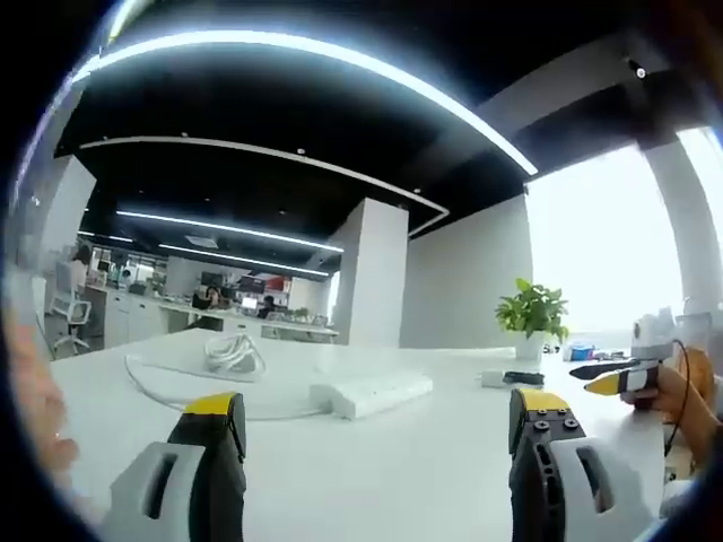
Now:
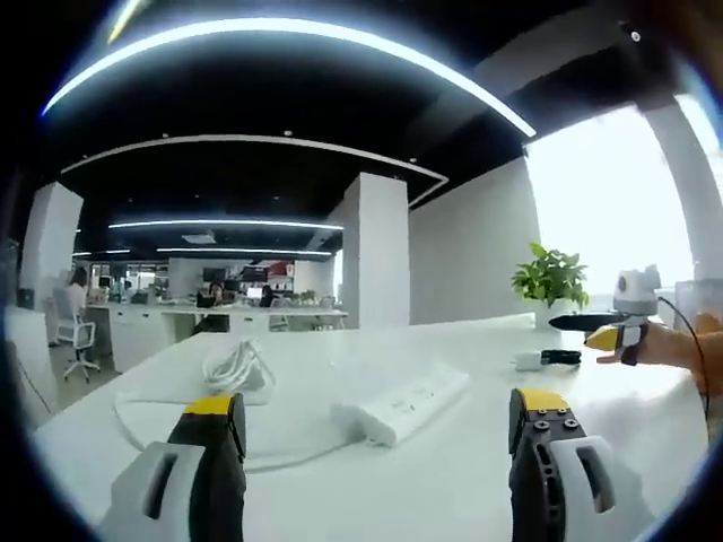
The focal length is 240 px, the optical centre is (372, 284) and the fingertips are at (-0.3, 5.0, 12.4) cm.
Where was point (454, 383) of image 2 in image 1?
[418, 384]
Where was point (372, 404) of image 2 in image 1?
[342, 386]
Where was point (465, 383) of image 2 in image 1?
[428, 386]
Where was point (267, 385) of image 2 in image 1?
[257, 370]
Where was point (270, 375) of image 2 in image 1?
[262, 362]
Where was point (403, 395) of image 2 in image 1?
[370, 385]
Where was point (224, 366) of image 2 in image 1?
[223, 348]
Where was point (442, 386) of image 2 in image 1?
[406, 384]
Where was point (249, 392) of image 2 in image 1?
[242, 374]
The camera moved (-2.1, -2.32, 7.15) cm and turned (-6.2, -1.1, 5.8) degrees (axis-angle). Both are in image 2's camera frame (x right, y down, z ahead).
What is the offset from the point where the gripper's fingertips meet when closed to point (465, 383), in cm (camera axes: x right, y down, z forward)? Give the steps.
Same point in image 1: (428, 386)
Lens distortion: too large to triangulate
Depth by eye ≈ 31.0 cm
Right of the camera ≈ 13.6 cm
Down from the camera ≈ 14.4 cm
From the fingertips = (right, down, depth) - fingertips = (13.6, 14.4, 31.0) - (-0.3, 5.0, 12.4) = (13.9, 9.4, 18.6) cm
Between the fingers? no
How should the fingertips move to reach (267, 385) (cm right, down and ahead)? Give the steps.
Same point in image 1: (257, 370)
Lens distortion: large, but it mostly cancels out here
Corrected for the turn = (257, 370) rotated by (6.2, 1.1, -5.8) degrees = (274, 351)
Shift in y = 351 - 385 = -34 px
Pixels from centre = 351 - 284 = 67 px
Depth = (focal length × move down - pixels from centre × move ahead) / shift = (240 × (-2.32) - 67 × 7.15) / (-34) = (-556.8 - 479.05) / (-34) = -1035.85 / (-34) = 30.5 cm
Right of the camera ≈ -15.5 cm
Down from the camera ≈ 14.9 cm
From the fingertips = (right, down, depth) - fingertips = (-15.5, 14.9, 30.5) - (-0.3, 5.0, 12.4) = (-15.2, 9.9, 18.1) cm
Between the fingers? no
